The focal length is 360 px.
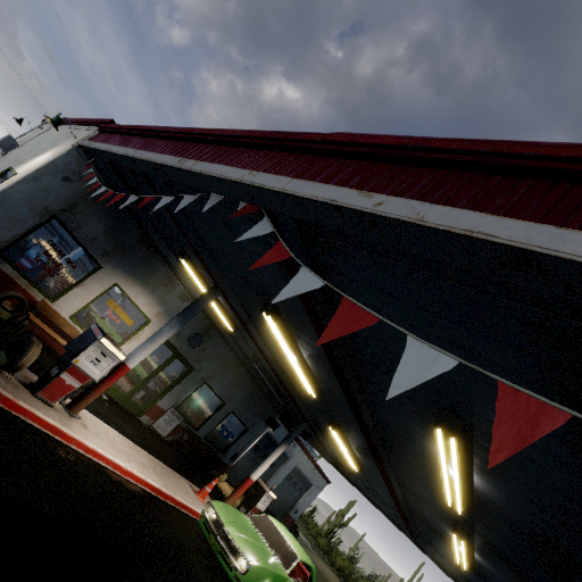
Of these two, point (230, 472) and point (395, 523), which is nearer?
point (395, 523)

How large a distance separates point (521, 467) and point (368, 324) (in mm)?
3064

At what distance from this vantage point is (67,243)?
939 cm

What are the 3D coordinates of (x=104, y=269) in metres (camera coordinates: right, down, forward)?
(-5.21, -0.57, 10.09)

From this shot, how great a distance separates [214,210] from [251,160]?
1.86 metres

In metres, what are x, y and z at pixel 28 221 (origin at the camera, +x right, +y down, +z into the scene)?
(-6.24, -1.65, 8.69)

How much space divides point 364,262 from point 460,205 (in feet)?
4.29

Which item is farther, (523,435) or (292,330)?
(292,330)

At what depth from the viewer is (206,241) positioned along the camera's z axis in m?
7.18

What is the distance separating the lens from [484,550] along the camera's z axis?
6.94 metres

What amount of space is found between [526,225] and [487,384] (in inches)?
74.8

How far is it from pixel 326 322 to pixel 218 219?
241 cm

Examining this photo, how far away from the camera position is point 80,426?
687 cm

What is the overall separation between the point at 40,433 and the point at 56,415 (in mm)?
551

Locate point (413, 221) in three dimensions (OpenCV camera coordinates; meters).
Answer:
(0.73, -0.41, 2.21)

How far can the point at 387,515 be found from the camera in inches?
492

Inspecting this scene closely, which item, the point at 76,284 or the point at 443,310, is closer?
the point at 443,310

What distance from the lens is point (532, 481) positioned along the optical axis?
3765 millimetres

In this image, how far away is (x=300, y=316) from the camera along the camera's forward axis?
19.4ft

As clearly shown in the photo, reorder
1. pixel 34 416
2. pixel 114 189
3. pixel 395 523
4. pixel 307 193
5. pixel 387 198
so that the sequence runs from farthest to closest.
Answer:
pixel 395 523 → pixel 114 189 → pixel 34 416 → pixel 307 193 → pixel 387 198

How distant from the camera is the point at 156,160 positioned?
525 centimetres

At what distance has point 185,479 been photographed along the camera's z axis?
1144 centimetres

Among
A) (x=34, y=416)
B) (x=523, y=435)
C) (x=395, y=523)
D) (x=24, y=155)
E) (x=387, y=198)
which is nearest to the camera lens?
(x=523, y=435)
